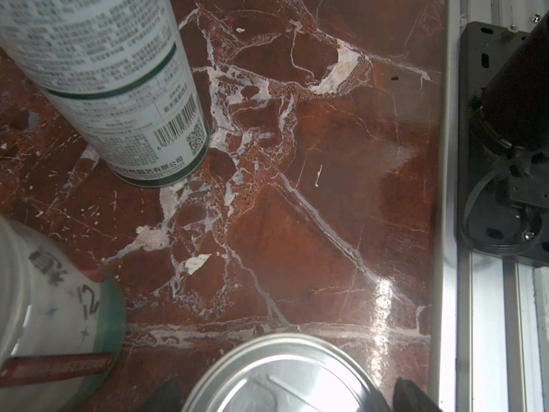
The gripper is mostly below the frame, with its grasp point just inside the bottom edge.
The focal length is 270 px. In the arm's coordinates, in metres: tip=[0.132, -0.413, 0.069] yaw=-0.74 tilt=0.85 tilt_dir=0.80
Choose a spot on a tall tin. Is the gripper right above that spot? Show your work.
Tall tin: pixel (99, 53)
Spot straight below the gripper: (285, 395)
Error right in the image ≈ -0.074 m
Error up in the image ≈ 0.114 m
Image right, in the arm's axes = (cos(yaw), sin(yaw)) = (cos(-0.74), sin(-0.74)) = (0.738, -0.674)
Image up, in the arm's axes = (-sin(yaw), cos(yaw)) = (0.674, 0.738)
Move = error right · image right + error up · image up = -0.074 · (0.738, -0.674) + 0.114 · (0.674, 0.738) = (0.022, 0.134) m
New position = tip + move = (0.132, -0.413) + (0.022, 0.134) = (0.154, -0.279) m
Distance to move = √(0.022² + 0.134²) = 0.136 m
Lined up (within 0.02 m)? 0.136 ≥ 0.02, so no
